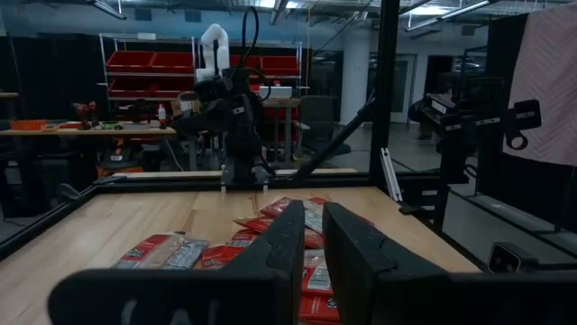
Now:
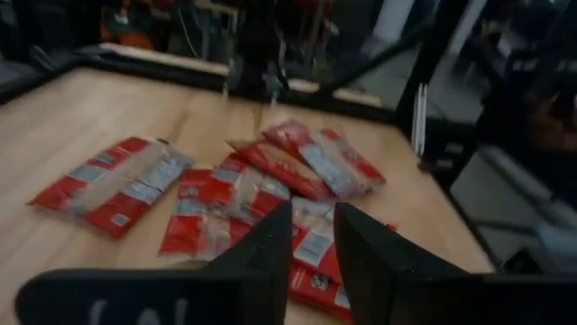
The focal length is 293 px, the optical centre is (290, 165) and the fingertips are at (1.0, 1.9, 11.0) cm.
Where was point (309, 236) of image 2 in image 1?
[316, 271]
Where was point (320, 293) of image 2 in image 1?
[335, 312]
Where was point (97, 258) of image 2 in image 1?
out of view
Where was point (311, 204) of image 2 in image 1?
[314, 251]
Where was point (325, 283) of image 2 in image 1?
[336, 301]
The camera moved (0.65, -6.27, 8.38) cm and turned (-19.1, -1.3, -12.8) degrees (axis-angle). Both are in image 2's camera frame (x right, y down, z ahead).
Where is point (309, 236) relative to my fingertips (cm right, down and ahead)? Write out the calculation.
In image 1: (316, 271)
Lens distortion: small
Corrected for the turn = (316, 271) rotated by (19.1, 1.3, 12.8) degrees = (309, 173)
Parallax in y = 173 − 236 = -63 px
Pixels from centre = 173 − 165 = 8 px
Depth = (focal length × move down − pixels from centre × move ahead) / parallax = (293 × (-6.27) − 8 × 8.38) / (-63) = (-1837.11 − 67.04) / (-63) = -1904.15 / (-63) = 30.2 cm
Right of the camera = (x − centre x) × depth / focal length = (309 − 290) × 30.2 / 293 = 2.0 cm
Down from the camera = (y − centre y) × depth / focal length = (236 − 165) × 30.2 / 293 = 7.3 cm
From the fingertips = (right, down, depth) − fingertips = (2.0, 7.3, 30.2) − (1.0, 1.9, 11.0) = (1.0, 5.4, 19.2) cm
Between the fingers? no
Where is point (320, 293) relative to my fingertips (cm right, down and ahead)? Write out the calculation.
In image 1: (335, 312)
Lens distortion: small
Corrected for the turn = (335, 312) rotated by (19.1, 1.3, 12.8) degrees = (317, 211)
Parallax in y = 211 − 293 = -82 px
Pixels from centre = 211 − 165 = 46 px
Depth = (focal length × move down − pixels from centre × move ahead) / parallax = (293 × (-6.27) − 46 × 8.38) / (-82) = (-1837.11 − 385.48) / (-82) = -2222.59 / (-82) = 27.1 cm
Right of the camera ≈ 2.8 cm
Down from the camera ≈ 12.0 cm
From the fingertips = (right, down, depth) − fingertips = (2.8, 12.0, 27.1) − (1.0, 1.9, 11.0) = (1.8, 10.1, 16.1) cm
Between the fingers? no
